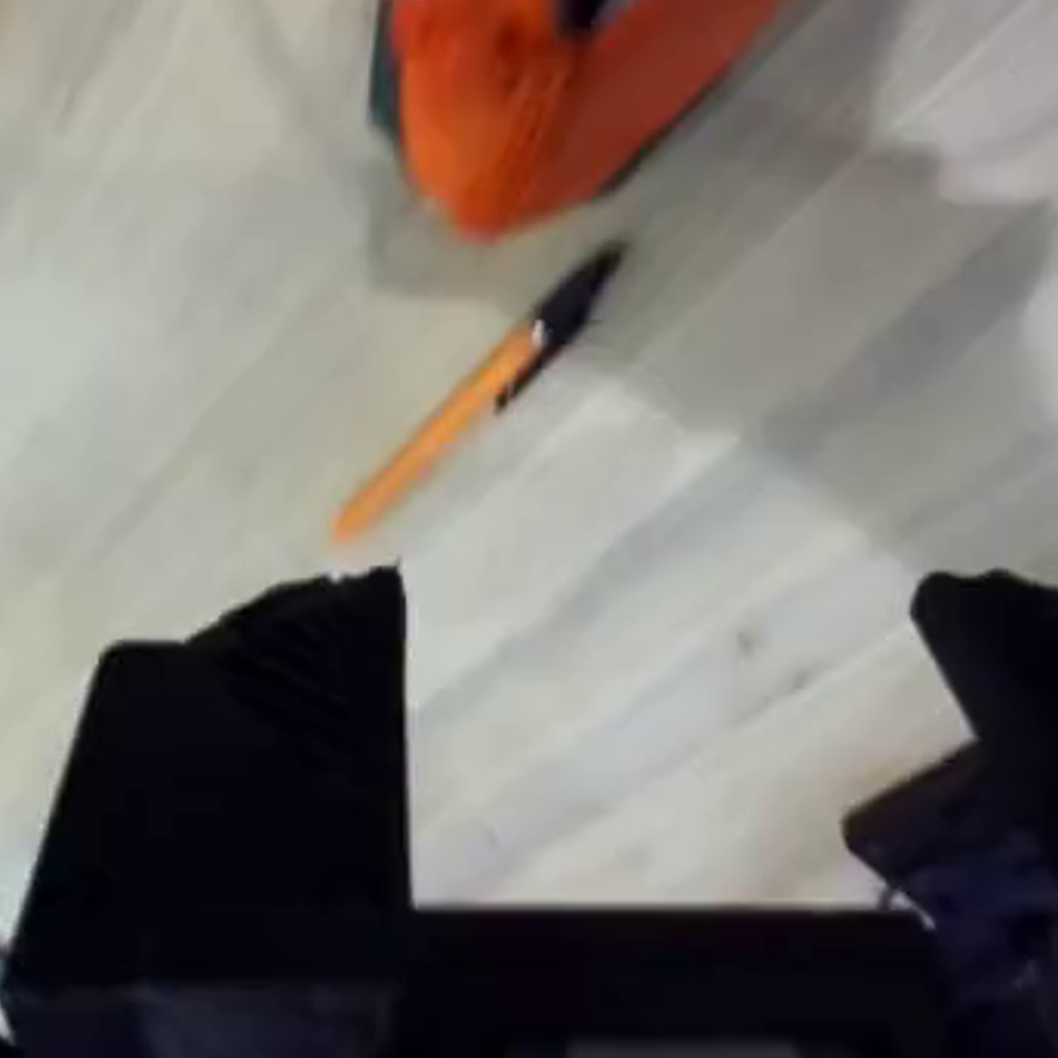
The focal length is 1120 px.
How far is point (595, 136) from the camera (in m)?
0.26
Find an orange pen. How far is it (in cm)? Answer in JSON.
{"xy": [564, 309], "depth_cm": 34.6}
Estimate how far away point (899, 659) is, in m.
0.40
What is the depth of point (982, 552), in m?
0.37
